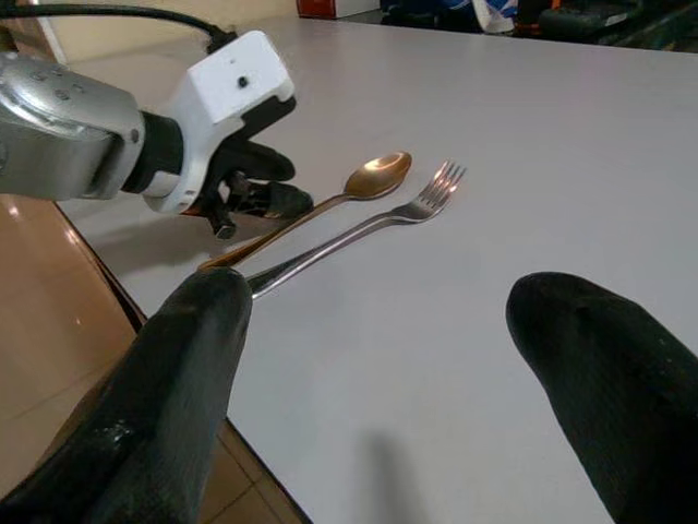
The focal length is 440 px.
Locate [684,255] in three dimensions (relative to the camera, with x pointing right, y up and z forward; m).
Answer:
(0.184, 0.001, 0.241)

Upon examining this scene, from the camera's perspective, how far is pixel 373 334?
0.724 feet

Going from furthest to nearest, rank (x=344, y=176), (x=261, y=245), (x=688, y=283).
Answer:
1. (x=344, y=176)
2. (x=261, y=245)
3. (x=688, y=283)

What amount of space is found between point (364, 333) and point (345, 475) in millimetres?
71

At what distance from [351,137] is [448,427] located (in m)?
0.305

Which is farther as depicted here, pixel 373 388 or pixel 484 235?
pixel 484 235

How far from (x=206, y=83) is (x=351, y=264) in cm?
12.4

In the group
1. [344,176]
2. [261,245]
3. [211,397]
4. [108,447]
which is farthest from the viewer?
[344,176]

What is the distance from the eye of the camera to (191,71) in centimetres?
22.0

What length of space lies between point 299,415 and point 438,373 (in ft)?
0.209

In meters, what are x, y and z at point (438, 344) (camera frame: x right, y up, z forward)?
(0.043, -0.041, 0.210)

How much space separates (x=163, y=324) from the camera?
0.072 meters

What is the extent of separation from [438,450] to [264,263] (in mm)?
150

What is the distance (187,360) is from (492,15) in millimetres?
904

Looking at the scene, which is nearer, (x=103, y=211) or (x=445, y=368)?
(x=445, y=368)

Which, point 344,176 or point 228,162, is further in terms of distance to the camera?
point 344,176

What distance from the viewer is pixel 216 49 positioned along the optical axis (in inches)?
8.69

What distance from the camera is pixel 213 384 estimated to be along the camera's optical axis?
3.05 inches

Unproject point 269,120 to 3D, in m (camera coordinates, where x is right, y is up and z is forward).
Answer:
(-0.040, 0.072, 0.230)

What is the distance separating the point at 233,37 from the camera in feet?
0.729

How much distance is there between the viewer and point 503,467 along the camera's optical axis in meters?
0.160

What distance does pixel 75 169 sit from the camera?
0.660 ft

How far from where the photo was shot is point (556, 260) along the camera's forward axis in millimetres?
250
